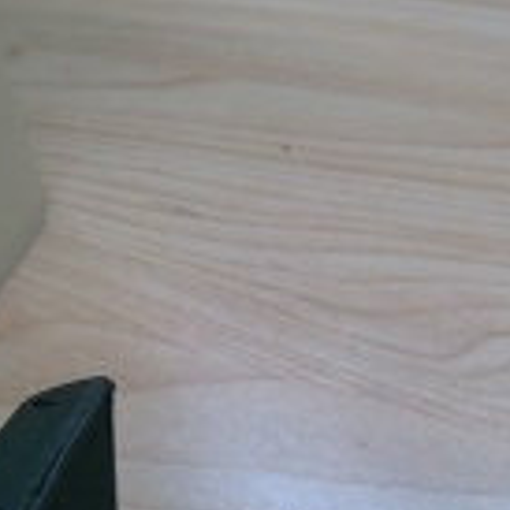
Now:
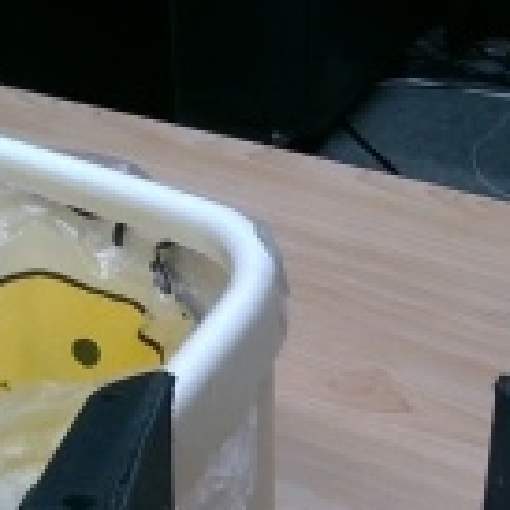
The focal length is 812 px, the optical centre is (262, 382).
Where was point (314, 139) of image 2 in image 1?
out of view
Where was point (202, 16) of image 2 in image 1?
out of view
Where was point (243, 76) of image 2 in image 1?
out of view
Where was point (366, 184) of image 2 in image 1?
out of view
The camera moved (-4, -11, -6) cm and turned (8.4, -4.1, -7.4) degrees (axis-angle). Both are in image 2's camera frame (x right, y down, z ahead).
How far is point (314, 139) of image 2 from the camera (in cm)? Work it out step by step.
In image 1: out of view, so can't triangulate
Depth by eye: about 173.4 cm
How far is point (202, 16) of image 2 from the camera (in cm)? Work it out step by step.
In image 1: out of view, so can't triangulate
Depth by eye: about 150.2 cm
